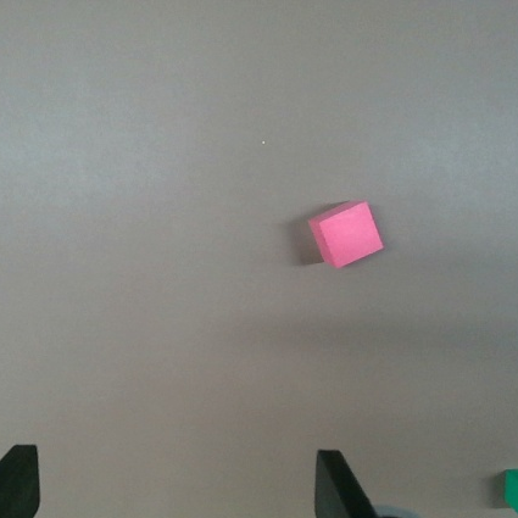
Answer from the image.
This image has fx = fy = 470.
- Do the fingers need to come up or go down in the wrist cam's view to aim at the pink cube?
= up
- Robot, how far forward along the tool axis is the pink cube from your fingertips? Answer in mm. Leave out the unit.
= 392
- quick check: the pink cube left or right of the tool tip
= right
